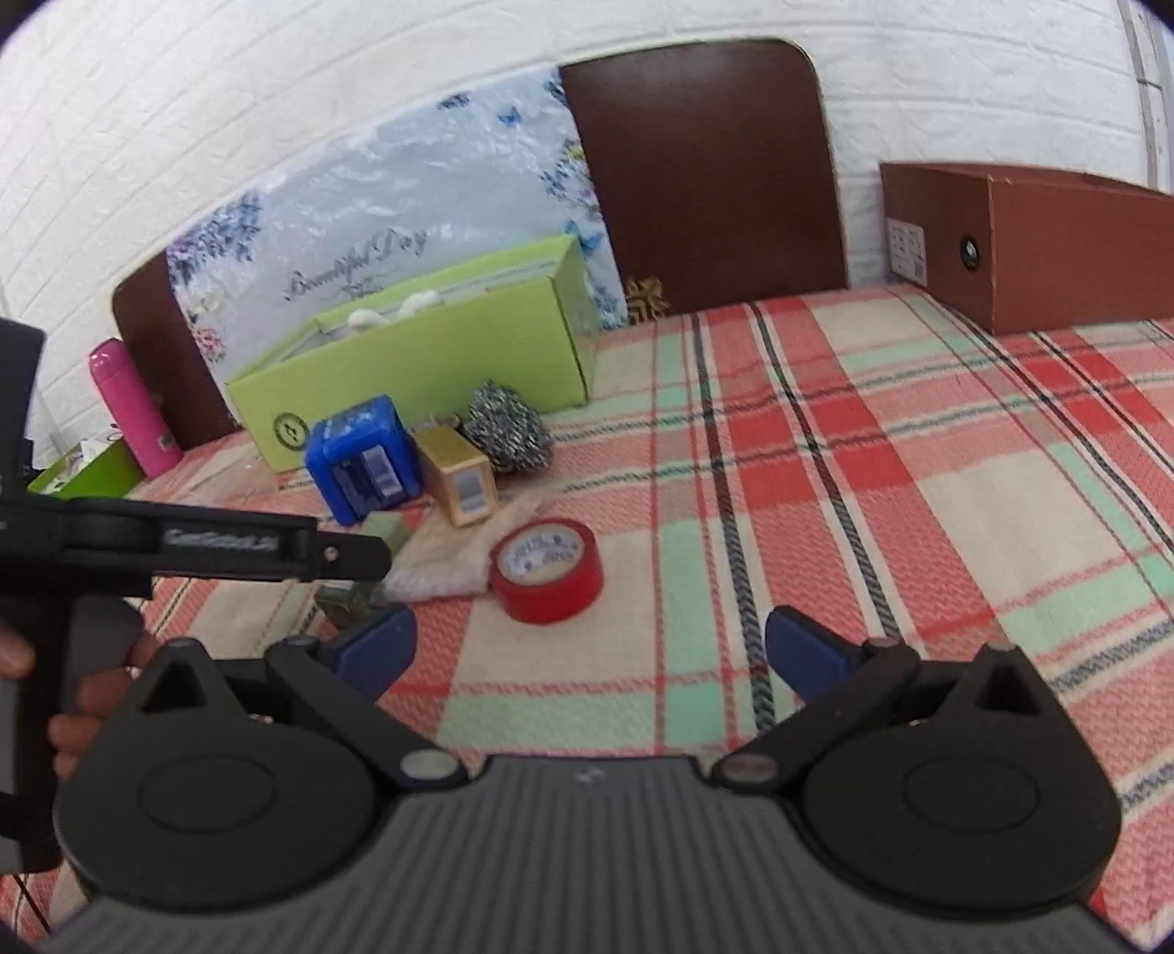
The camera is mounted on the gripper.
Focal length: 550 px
Relative to the pink flask at <124, 392>, is steering to the left a move toward or away from it?
Toward

After rotating the frame by 180°, which direction from the pink flask at <124, 392>, right or left, would you look to find the red tape roll at <548, 568>?
Left

Suppose the red tape roll at <548, 568> and the pink flask at <124, 392> were aligned directly in front of the lens, one behind the other. Which would be hidden, the red tape roll at <548, 568> or the pink flask at <124, 392>?
The pink flask

Suppose a cable pulls the red tape roll at <548, 568> and the pink flask at <124, 392> toward the lens at the same speed. Does the pink flask at <124, 392> arrive first?
No

